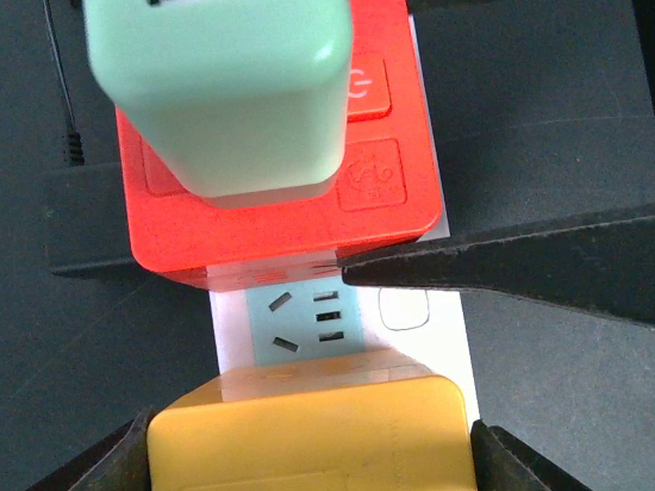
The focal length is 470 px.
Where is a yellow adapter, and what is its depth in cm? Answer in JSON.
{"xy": [325, 462], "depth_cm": 8.3}
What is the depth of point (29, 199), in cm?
17.6
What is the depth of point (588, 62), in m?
0.182
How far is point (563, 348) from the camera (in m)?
0.173
